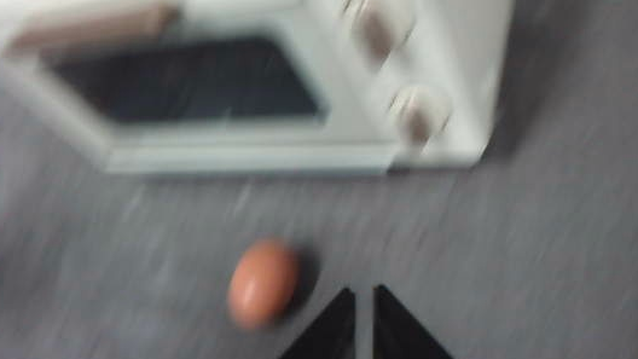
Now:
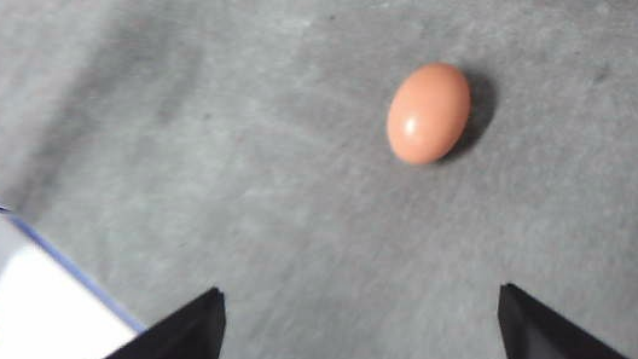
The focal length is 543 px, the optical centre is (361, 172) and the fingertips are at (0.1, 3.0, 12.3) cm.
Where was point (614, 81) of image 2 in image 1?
[397, 239]
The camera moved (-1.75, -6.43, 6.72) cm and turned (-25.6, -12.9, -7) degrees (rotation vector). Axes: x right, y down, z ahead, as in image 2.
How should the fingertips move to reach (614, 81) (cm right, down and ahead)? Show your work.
In image 1: (397, 239)
Lens distortion: small
With the camera's turn undone = (397, 239) rotated by (25.6, 12.9, 7) degrees = (537, -1)
Shift in y = -1 - 81 = -82 px
Pixels from centre = -1 - 172 = -173 px
Depth = (focal length * move down - pixels from centre * move ahead) / shift = (543 * (-6.43) - (-173) * 6.72) / (-82) = (-3491.49 - (-1162.56)) / (-82) = -2328.93 / (-82) = 28.4 cm
Right of the camera = (x - centre x) * depth / focal length = (614 - 361) * 28.4 / 543 = 13.2 cm
Down from the camera = (y - centre y) * depth / focal length = (81 - 172) * 28.4 / 543 = -4.8 cm
Offset = (right, down, depth) - fingertips = (13.2, -4.8, 28.4) - (0.1, 3.0, 12.3) = (13.1, -7.8, 16.1) cm
Between the fingers? no
